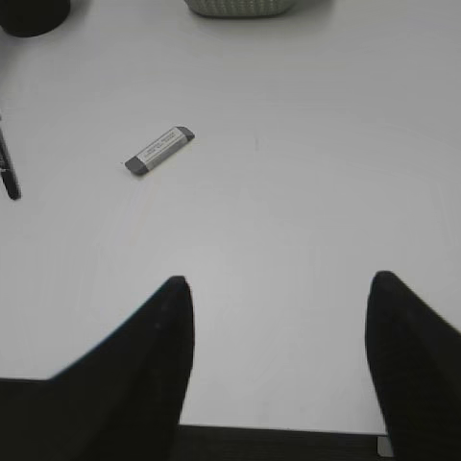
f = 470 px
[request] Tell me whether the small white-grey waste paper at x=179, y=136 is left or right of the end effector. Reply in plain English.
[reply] Measured against the claw, the small white-grey waste paper at x=179, y=136 lies left.
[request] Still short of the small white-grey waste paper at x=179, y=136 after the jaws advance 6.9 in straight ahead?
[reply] yes
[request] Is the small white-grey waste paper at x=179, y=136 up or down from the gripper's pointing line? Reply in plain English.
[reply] To aim directly at the small white-grey waste paper at x=179, y=136, the end effector must shift, in its own frame, down.
